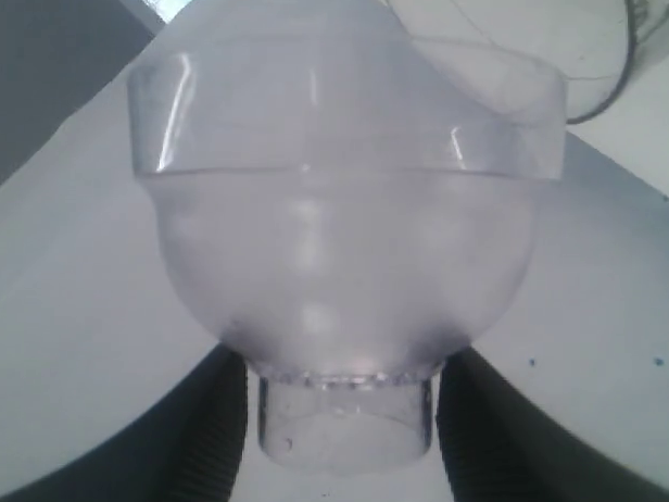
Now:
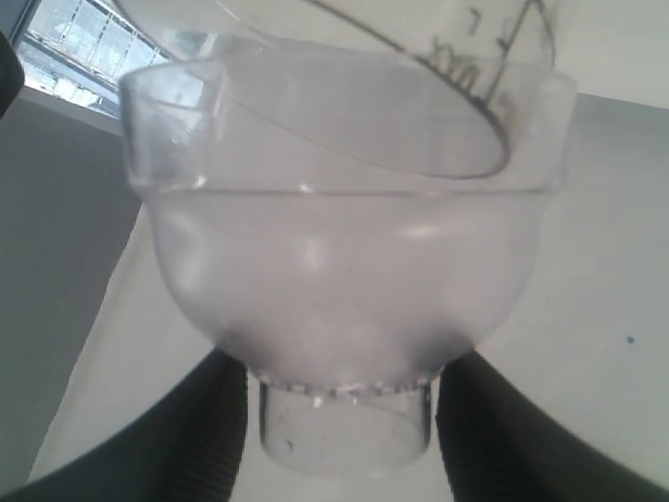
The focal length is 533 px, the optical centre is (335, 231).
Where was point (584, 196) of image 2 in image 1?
[542, 226]
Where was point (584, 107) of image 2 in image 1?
[574, 151]
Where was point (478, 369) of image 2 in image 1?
on the gripper
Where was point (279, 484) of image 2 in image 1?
[168, 373]
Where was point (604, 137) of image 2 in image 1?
[579, 183]
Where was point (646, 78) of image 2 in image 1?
[636, 146]
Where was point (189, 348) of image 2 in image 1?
[129, 221]
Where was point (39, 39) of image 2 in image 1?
out of view
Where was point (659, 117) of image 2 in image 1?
[630, 186]
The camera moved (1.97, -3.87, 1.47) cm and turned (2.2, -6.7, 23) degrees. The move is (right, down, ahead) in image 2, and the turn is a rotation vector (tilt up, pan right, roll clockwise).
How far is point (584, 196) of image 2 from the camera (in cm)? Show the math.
In image 1: (542, 226)
Lens distortion: small
Without the rotation = (542, 226) rotated by (-2.2, 6.7, -23) degrees = (599, 149)
Parallax in y = 149 − 196 = -47 px
Pixels from centre = 149 − 231 = -82 px
Depth = (focal length × move down − pixels from centre × move ahead) / parallax = (533 × (-3.87) − (-82) × 1.47) / (-47) = (-2062.71 − (-120.54)) / (-47) = -1942.17 / (-47) = 41.3 cm
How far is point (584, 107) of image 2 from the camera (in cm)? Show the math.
In image 1: (574, 151)
Lens distortion: small
Without the rotation = (574, 151) rotated by (-2.2, 6.7, -23) degrees = (599, 64)
Parallax in y = 64 − 107 = -43 px
Pixels from centre = 64 − 231 = -167 px
Depth = (focal length × move down − pixels from centre × move ahead) / parallax = (533 × (-3.87) − (-167) × 1.47) / (-43) = (-2062.71 − (-245.49)) / (-43) = -1817.22 / (-43) = 42.3 cm
